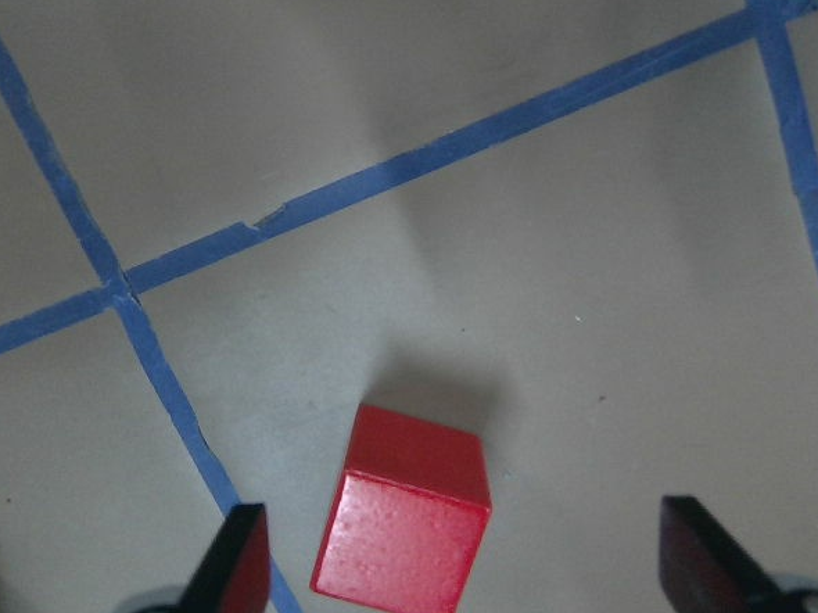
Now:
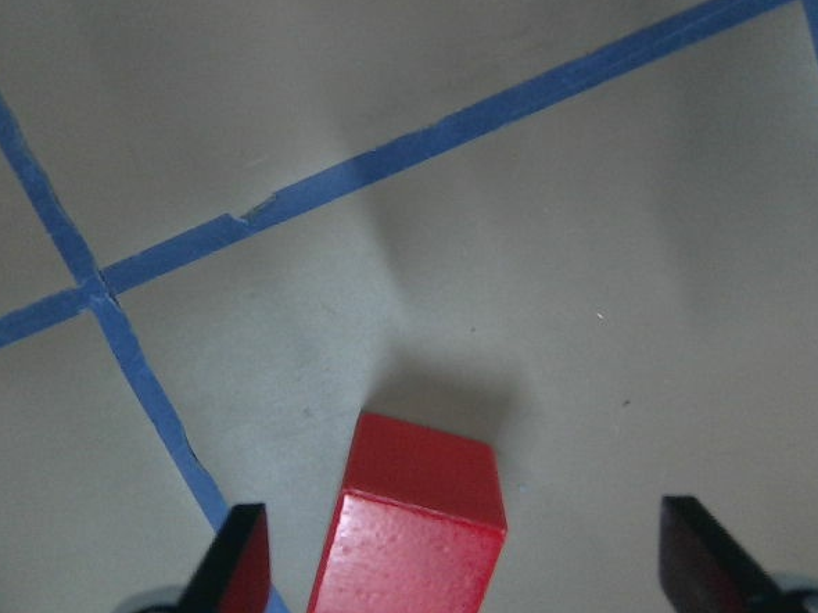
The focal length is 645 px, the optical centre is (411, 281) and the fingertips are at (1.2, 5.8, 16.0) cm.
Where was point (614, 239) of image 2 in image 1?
[592, 249]
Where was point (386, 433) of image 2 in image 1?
[382, 422]
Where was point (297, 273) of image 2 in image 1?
[304, 277]
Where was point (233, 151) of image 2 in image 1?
[247, 166]
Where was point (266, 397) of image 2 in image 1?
[274, 390]
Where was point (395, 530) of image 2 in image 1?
[391, 507]
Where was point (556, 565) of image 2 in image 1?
[538, 547]
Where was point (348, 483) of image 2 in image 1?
[349, 465]
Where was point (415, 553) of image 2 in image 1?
[409, 529]
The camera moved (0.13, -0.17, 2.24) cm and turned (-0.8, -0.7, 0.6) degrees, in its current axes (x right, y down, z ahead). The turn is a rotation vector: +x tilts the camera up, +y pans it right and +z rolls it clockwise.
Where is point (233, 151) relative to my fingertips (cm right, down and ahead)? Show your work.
In image 1: (247, 166)
Lens distortion: small
With the camera's turn undone = (247, 166) rotated by (0.8, 0.7, -0.6) degrees = (254, 159)
Parallax in x = 254 - 233 = 21 px
Pixels from centre = 254 - 411 = -157 px
Depth = (focal length * move right - pixels from centre * move ahead) / parallax = (645 * 0.13 - (-157) * 2.24) / 21 = (83.85 - (-351.68)) / 21 = 435.53 / 21 = 20.7 cm
Right of the camera = (x - centre x) * depth / focal length = (233 - 411) * 20.7 / 645 = -5.7 cm
Down from the camera = (y - centre y) * depth / focal length = (151 - 281) * 20.7 / 645 = -4.2 cm
From the fingertips = (right, down, depth) - fingertips = (-5.7, -4.2, 20.7) - (1.2, 5.8, 16.0) = (-6.9, -10.0, 4.7) cm
Between the fingers? no
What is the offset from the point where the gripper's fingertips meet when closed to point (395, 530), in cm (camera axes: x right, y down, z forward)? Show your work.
In image 1: (391, 507)
Lens distortion: small
With the camera's turn undone = (391, 507) rotated by (0.8, 0.7, -0.6) degrees = (401, 497)
Parallax in y = 497 - 530 = -33 px
Pixels from centre = 497 - 281 = 216 px
Depth = (focal length * move down - pixels from centre * move ahead) / parallax = (645 * (-0.17) - 216 * 2.24) / (-33) = (-109.65 - 483.84) / (-33) = -593.49 / (-33) = 18.0 cm
Right of the camera = (x - centre x) * depth / focal length = (395 - 411) * 18.0 / 645 = -0.4 cm
Down from the camera = (y - centre y) * depth / focal length = (530 - 281) * 18.0 / 645 = 6.9 cm
From the fingertips = (right, down, depth) - fingertips = (-0.4, 6.9, 18.0) - (1.2, 5.8, 16.0) = (-1.6, 1.1, 2.0) cm
Between the fingers? no
